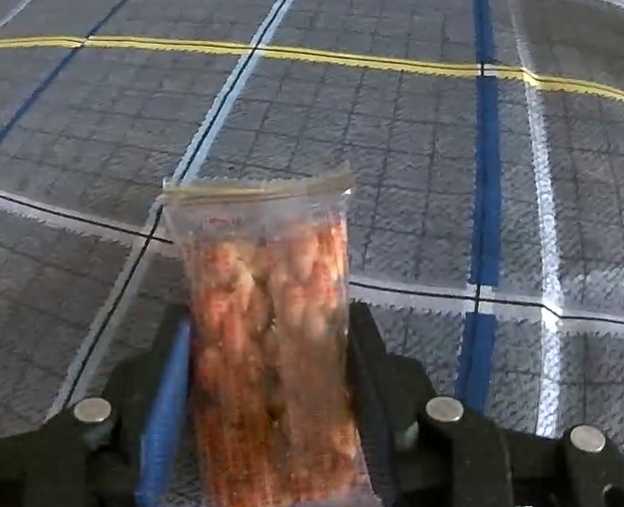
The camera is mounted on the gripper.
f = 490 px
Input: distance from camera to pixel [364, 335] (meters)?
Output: The camera is 0.106 m from pixel [364, 335].
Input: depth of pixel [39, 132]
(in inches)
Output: I'd say 7.4 in.
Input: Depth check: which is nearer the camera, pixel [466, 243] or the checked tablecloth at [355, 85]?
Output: Going with pixel [466, 243].
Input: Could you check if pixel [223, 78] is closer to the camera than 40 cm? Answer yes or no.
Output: Yes
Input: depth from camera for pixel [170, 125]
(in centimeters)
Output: Estimated at 18.3 cm.
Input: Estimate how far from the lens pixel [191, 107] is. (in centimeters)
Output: Somewhere near 18.9 cm.
